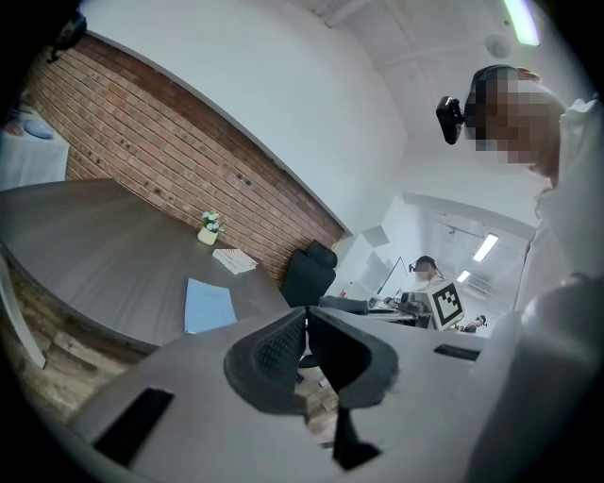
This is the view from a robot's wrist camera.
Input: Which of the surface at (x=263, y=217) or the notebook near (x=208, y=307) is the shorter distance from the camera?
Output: The notebook near (x=208, y=307)
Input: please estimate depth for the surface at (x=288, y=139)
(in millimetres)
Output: About 795 mm
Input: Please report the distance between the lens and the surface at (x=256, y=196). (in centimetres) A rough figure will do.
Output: About 95 cm
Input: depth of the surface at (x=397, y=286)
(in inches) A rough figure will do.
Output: About 98 in
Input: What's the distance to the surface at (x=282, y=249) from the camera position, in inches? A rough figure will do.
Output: About 47 in
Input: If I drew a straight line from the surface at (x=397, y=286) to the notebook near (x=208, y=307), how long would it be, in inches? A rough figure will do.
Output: About 124 in
